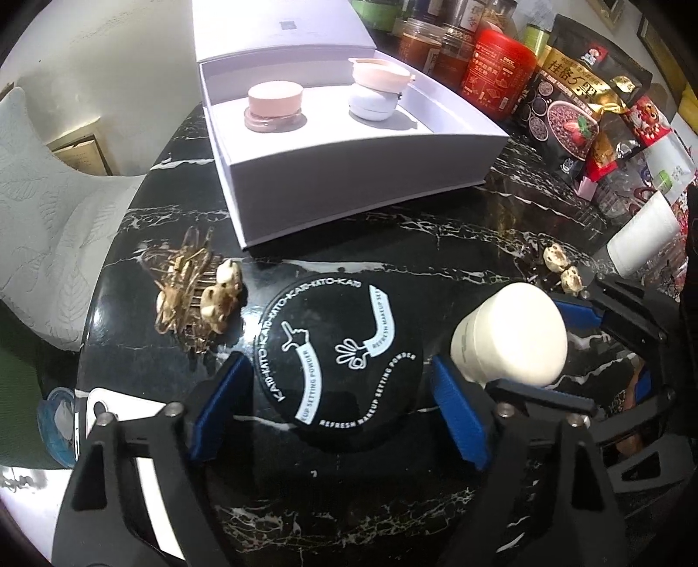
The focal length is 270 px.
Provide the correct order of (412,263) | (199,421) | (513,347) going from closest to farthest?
(199,421) → (513,347) → (412,263)

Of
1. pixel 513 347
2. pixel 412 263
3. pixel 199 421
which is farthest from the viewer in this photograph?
pixel 412 263

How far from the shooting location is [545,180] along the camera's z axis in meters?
0.271

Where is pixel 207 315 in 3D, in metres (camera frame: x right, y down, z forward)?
(-0.058, 0.016, 0.106)

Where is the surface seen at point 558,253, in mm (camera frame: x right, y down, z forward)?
(148, -18, 137)

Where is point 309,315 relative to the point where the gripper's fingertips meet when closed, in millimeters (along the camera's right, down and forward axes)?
(-12, -21, -26)

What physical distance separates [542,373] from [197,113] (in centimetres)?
36.9

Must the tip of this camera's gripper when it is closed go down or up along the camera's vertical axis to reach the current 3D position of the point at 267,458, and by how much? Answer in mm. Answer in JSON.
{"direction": "down", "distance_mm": 48}

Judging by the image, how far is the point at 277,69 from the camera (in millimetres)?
236

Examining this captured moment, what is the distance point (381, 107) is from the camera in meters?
0.221

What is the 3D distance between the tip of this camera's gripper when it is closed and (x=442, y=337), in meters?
0.059

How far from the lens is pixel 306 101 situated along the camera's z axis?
0.250 m

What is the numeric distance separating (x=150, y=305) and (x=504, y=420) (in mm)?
175

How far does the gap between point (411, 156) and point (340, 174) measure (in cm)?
5.0

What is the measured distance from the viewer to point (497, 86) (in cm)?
28.3

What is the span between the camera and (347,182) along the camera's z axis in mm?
148

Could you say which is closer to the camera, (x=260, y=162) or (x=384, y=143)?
(x=260, y=162)

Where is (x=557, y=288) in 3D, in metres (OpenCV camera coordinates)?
(0.149, 0.006, 0.140)

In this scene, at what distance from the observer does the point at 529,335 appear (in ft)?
0.309

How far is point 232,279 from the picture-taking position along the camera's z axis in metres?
0.123

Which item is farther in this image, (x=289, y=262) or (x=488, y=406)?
(x=289, y=262)

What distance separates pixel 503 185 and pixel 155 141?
0.772 metres

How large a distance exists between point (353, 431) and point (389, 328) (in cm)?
4.3

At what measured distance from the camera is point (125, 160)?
1.765 ft

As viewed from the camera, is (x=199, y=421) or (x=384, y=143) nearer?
(x=199, y=421)

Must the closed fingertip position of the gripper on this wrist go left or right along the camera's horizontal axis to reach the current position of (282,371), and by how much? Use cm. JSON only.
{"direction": "left", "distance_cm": 2.1}

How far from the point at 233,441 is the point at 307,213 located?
0.131 meters
